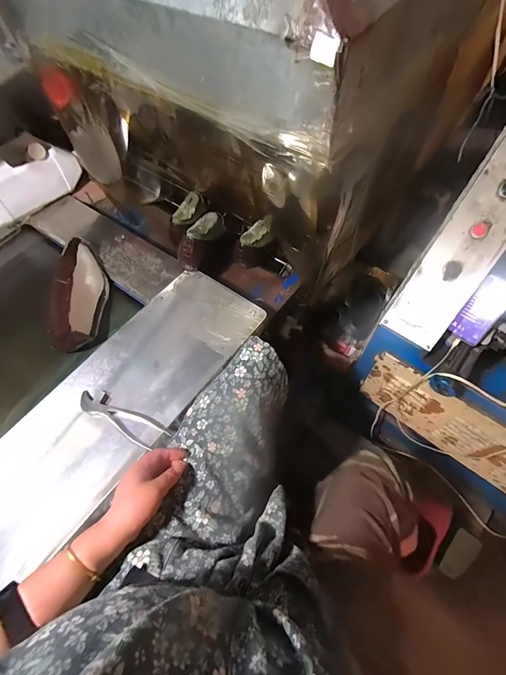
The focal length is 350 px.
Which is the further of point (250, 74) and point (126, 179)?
point (126, 179)

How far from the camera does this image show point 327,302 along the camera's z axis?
4.219 ft

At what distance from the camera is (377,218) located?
0.859 m

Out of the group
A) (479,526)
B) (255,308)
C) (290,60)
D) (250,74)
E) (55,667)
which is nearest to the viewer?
(55,667)

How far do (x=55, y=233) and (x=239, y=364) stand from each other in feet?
2.431

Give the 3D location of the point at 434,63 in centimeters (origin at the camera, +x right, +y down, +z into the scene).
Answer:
(32.5, -49.3, 62.2)

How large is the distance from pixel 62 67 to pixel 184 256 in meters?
0.471

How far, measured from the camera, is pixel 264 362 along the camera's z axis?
2.039 feet

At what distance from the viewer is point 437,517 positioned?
1.006 meters

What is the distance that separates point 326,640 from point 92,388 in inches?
20.76

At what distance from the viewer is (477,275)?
738 mm

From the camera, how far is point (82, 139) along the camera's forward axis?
93.1cm

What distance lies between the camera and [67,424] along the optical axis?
591 mm

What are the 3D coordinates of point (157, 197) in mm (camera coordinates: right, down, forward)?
(-280, -410, 1013)

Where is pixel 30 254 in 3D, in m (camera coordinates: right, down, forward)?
(-0.560, -0.209, 0.871)

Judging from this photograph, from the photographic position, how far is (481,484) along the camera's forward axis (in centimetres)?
116.8

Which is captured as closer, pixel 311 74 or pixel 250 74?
pixel 311 74

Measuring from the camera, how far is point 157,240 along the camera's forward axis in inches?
38.12

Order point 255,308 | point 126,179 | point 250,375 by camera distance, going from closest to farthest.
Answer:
point 250,375
point 255,308
point 126,179

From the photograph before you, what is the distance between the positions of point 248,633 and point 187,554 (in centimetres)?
17.6

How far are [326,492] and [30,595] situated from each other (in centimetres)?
46.4

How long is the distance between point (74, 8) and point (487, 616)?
6.157 feet
